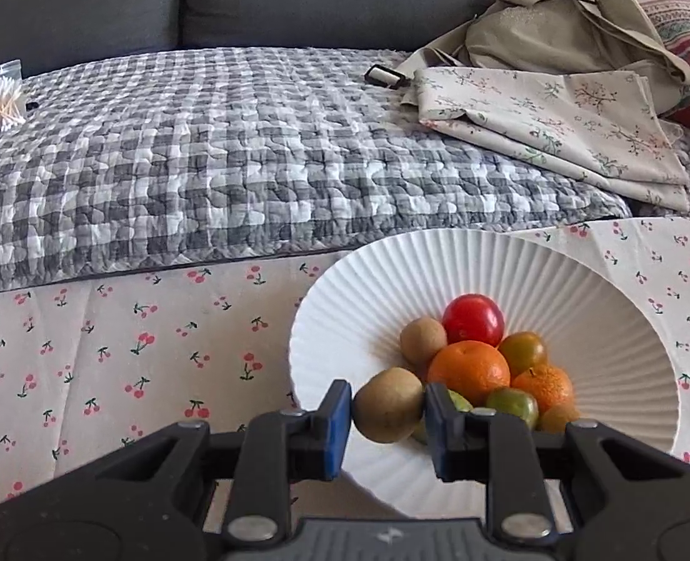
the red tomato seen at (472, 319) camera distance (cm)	25.1
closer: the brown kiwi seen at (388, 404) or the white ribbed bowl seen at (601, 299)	brown kiwi
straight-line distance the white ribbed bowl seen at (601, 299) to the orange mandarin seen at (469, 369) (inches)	4.6
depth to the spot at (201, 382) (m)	0.258
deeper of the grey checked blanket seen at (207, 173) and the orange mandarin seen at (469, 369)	grey checked blanket
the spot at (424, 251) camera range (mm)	301
